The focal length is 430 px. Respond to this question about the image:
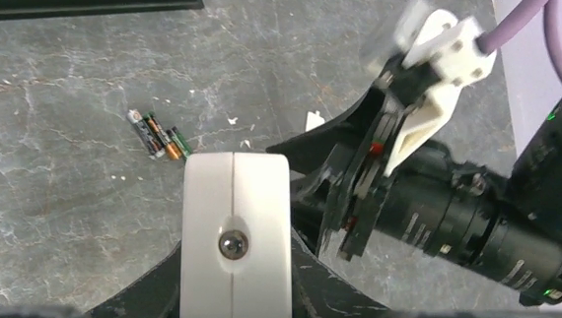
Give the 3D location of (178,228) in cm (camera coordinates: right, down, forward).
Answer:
(-8.3, 5.7, 33.7)

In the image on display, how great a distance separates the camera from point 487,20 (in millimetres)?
803

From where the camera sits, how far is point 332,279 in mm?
93

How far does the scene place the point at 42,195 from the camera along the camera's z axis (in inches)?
10.90

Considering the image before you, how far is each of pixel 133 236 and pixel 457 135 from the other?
51.6 cm

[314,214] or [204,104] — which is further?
[204,104]

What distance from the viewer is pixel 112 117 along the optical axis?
0.319 m

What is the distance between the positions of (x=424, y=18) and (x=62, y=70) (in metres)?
0.246

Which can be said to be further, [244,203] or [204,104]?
[204,104]

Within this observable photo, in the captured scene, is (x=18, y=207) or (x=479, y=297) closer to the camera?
(x=18, y=207)

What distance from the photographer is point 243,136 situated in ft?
1.303

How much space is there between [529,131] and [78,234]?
0.777m

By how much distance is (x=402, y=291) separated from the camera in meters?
0.506

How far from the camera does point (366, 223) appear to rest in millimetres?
250

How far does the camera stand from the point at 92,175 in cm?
30.1

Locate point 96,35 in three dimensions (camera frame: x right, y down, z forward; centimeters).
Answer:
(-14.4, -9.6, 32.3)

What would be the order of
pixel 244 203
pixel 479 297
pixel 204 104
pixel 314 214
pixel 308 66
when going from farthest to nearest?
pixel 479 297 → pixel 308 66 → pixel 204 104 → pixel 314 214 → pixel 244 203

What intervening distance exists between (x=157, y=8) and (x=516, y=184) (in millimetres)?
298

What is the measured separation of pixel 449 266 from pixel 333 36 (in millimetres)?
334

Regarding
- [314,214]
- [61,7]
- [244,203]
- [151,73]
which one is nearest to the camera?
[244,203]

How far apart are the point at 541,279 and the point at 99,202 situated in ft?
0.922

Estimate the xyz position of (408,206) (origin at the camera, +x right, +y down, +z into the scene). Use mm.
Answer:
(72, 27, 247)

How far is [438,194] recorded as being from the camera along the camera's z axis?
245 mm
